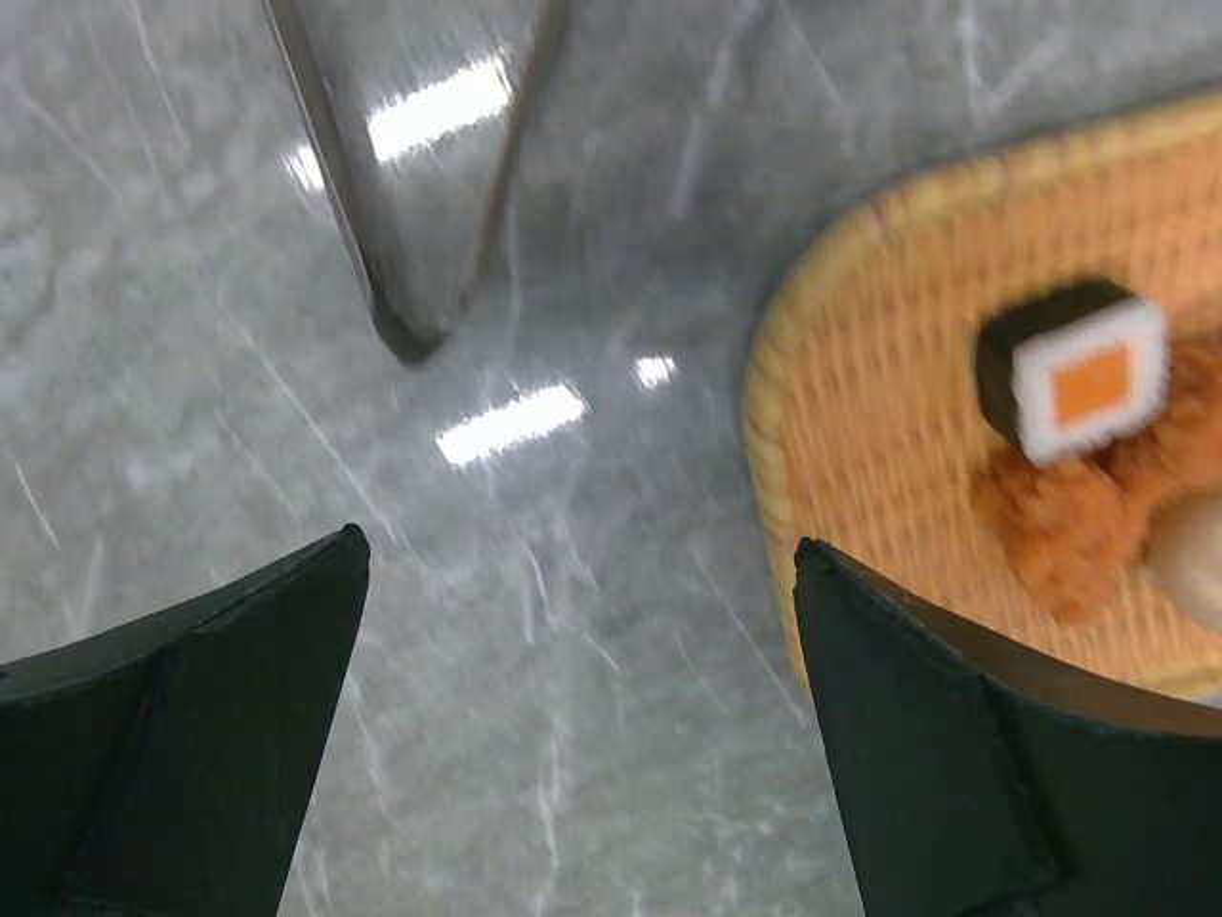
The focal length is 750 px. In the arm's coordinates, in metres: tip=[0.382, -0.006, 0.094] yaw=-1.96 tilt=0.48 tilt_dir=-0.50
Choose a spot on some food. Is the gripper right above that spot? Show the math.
Food: at (1072, 363)
Going straight down, the gripper lands at: (575, 412)
Error right in the picture ≈ 0.130 m
Error up in the picture ≈ 0.024 m
Picture right, in the arm's axes = (cos(yaw), sin(yaw)) = (cos(-1.96), sin(-1.96)) = (-0.379, -0.925)
Picture up, in the arm's axes = (-sin(yaw), cos(yaw)) = (0.925, -0.379)
Move = error right × picture right + error up × picture up = 0.130 × (-0.379, -0.925) + 0.024 × (0.925, -0.379) = (-0.027, -0.129) m
New position = tip + move = (0.382, -0.006) + (-0.027, -0.129) = (0.355, -0.135) m
Distance to move = √((-0.027)² + (-0.129)²) = 0.132 m
Lined up (within 0.02 m)? 0.132 ≥ 0.02, so no
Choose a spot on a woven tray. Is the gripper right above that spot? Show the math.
Woven tray: at (867, 434)
Going straight down, the gripper lands at: (575, 412)
Error right in the picture ≈ 0.085 m
Error up in the picture ≈ -0.003 m
Picture right, in the arm's axes = (cos(yaw), sin(yaw)) = (cos(-1.96), sin(-1.96)) = (-0.379, -0.925)
Picture up, in the arm's axes = (-sin(yaw), cos(yaw)) = (0.925, -0.379)
Move = error right × picture right + error up × picture up = 0.085 × (-0.379, -0.925) + (-0.003) × (0.925, -0.379) = (-0.035, -0.077) m
New position = tip + move = (0.382, -0.006) + (-0.035, -0.077) = (0.347, -0.083) m
Distance to move = √((-0.035)² + (-0.077)²) = 0.085 m
Lined up (within 0.02 m)? 0.085 ≥ 0.02, so no
